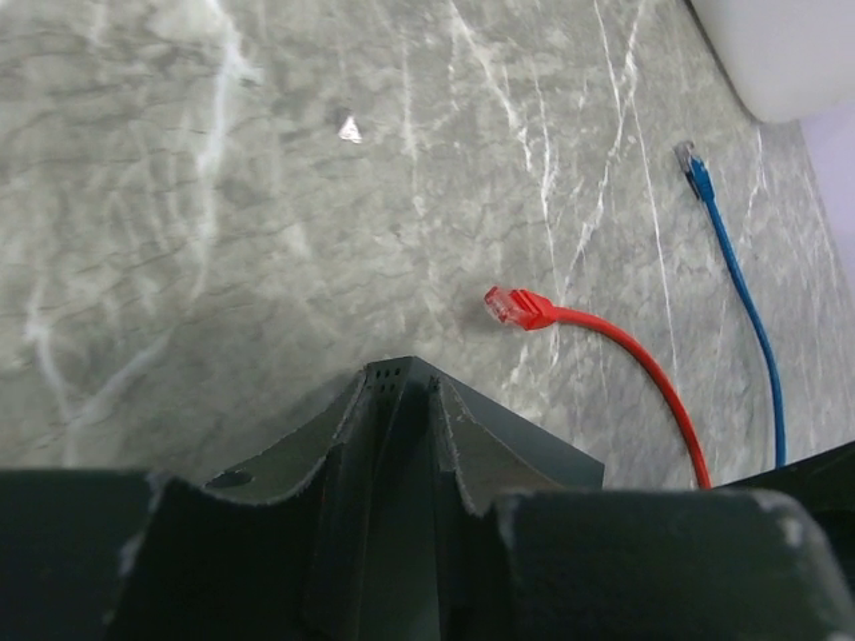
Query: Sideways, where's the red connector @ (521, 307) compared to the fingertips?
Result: For the red connector @ (521, 307): 1.7 inches right.
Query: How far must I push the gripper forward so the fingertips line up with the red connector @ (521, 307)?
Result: Approx. 2.3 inches.
